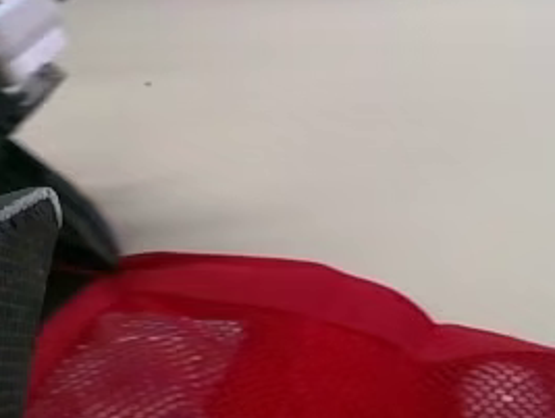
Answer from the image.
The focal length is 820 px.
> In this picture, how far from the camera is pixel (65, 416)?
~0.290 meters
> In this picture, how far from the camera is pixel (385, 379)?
~0.313 meters
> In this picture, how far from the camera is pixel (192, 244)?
~0.390 meters
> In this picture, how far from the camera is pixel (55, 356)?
~0.319 meters
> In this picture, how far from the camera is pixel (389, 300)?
~0.348 meters
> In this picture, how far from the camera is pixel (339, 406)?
~0.303 meters
